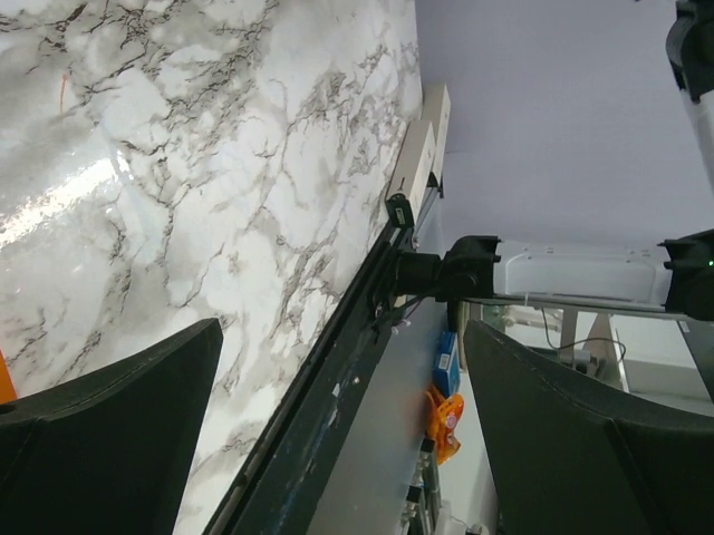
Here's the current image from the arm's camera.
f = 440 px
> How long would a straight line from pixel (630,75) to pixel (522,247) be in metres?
0.356
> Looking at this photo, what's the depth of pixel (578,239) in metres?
0.853
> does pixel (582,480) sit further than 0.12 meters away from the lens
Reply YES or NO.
NO
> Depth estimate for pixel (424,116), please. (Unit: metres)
0.719
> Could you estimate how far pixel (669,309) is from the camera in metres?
0.481
